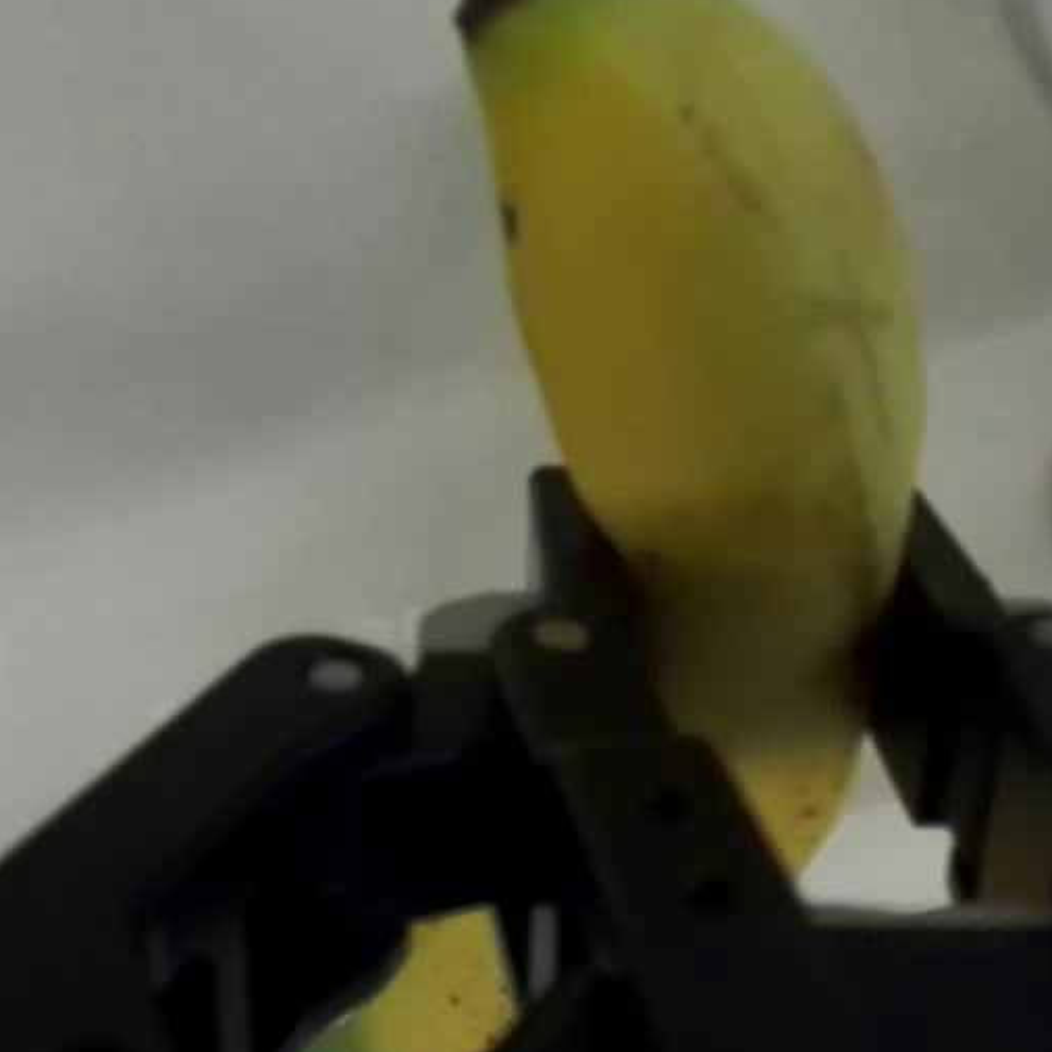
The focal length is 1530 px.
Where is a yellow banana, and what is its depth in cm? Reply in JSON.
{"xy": [697, 269], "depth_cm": 12.6}
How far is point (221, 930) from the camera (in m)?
0.099
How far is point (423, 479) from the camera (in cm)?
22.4
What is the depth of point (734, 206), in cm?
12.3
